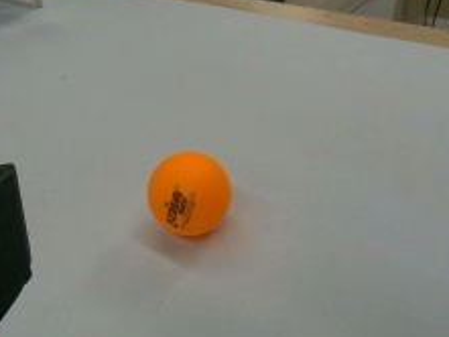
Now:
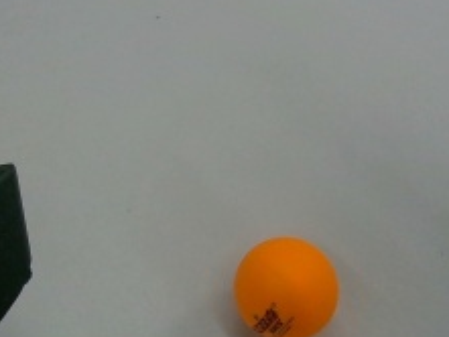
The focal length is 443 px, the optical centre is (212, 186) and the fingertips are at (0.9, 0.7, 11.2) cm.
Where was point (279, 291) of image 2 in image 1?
[179, 178]
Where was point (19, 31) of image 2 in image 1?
out of view
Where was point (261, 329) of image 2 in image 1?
[173, 216]
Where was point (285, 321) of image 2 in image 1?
[188, 197]
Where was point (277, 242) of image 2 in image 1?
[176, 156]
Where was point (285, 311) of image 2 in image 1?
[187, 189]
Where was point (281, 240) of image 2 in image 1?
[179, 154]
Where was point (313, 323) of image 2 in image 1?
[215, 207]
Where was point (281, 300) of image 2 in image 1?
[182, 183]
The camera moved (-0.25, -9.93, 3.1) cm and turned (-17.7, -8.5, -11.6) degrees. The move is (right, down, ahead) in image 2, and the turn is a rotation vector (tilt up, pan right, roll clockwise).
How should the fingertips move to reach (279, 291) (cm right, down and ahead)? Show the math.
Match in image 1: (179, 178)
Lens distortion: small
With the camera's turn undone = (179, 178) rotated by (17.7, 8.5, 11.6) degrees = (262, 36)
Disparity in y = 36 − 291 = -255 px
Pixels from centre = 36 − 186 = -150 px
Depth = (focal length × move down − pixels from centre × move ahead) ÷ disparity = (443 × (-9.93) − (-150) × 3.1) ÷ (-255) = (-4398.99 − (-465)) ÷ (-255) = -3933.99 ÷ (-255) = 15.4 cm
Right of the camera = (x − centre x) × depth ÷ focal length = (279 − 212) × 15.4 ÷ 443 = 2.3 cm
Down from the camera = (y − centre y) × depth ÷ focal length = (291 − 186) × 15.4 ÷ 443 = 3.7 cm
Offset = (right, down, depth) − fingertips = (2.3, 3.7, 15.4) − (0.9, 0.7, 11.2) = (1.4, 3.0, 4.2) cm
Between the fingers? no
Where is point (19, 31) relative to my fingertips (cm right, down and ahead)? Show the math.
Match in image 1: out of view, so can't triangulate
Estimated depth ≈ 28.7 cm
Right of the camera = (x − centre x) × depth ÷ focal length = (19 − 212) × 28.7 ÷ 443 = -12.5 cm
Down from the camera = (y − centre y) × depth ÷ focal length = (31 − 186) × 28.7 ÷ 443 = -10.0 cm
Offset = (right, down, depth) − fingertips = (-12.5, -10.0, 28.7) − (0.9, 0.7, 11.2) = (-13.4, -10.7, 17.5) cm
Between the fingers? no
